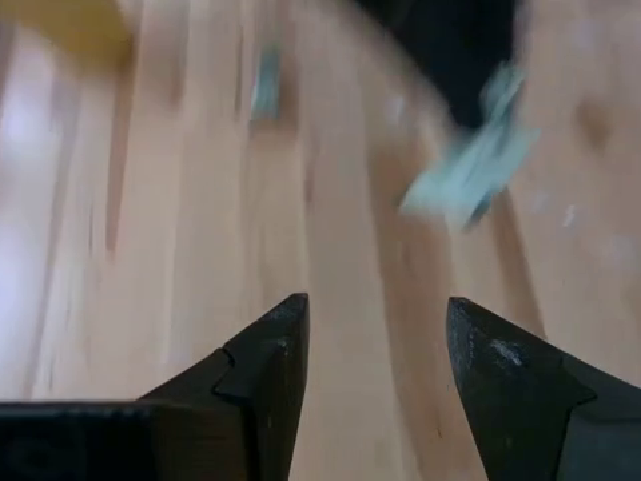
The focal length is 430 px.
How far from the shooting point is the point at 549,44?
0.303m

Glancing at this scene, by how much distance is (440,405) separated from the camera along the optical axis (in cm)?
22.8

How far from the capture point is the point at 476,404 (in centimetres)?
8.8

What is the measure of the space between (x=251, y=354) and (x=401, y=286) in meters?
0.192

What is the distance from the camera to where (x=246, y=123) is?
0.324 metres

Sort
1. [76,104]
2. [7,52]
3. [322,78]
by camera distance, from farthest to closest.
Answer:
[7,52], [76,104], [322,78]

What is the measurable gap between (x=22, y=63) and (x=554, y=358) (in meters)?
0.474

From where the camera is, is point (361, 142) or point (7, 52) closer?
point (361, 142)

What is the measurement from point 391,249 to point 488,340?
18.7 cm

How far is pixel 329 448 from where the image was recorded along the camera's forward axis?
0.230 m

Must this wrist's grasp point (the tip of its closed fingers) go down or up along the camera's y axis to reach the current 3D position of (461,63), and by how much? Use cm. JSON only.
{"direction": "up", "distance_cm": 6.3}

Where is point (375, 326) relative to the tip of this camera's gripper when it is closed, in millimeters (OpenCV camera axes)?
(16, 30, 142)

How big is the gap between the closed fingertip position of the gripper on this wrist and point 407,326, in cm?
14.6

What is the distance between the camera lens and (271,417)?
0.073m

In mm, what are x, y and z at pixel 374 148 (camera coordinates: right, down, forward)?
(37, -63, 296)

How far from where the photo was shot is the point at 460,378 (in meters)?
0.096

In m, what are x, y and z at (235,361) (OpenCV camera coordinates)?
(-0.014, 0.020, 0.072)

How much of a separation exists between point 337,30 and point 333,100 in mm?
70

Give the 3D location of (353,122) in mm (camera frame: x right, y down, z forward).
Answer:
(24, -84, 307)

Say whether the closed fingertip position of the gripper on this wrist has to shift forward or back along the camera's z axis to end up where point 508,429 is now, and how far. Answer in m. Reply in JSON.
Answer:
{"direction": "back", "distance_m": 0.034}

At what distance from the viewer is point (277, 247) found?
28.1 cm

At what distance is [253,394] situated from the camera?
63mm

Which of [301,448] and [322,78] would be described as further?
[322,78]

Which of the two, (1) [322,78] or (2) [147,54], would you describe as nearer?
(1) [322,78]

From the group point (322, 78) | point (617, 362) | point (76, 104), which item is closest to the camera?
point (617, 362)

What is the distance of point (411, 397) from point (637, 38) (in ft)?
0.966

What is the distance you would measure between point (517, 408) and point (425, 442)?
0.172 meters
